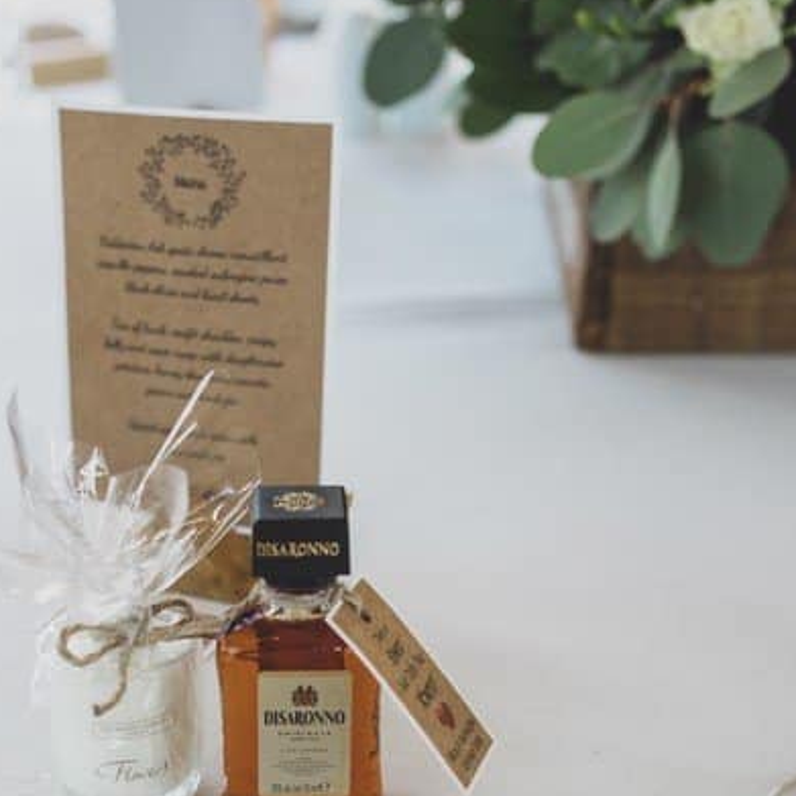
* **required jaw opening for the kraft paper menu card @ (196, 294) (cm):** 8.0
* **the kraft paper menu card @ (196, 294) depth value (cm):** 89.4
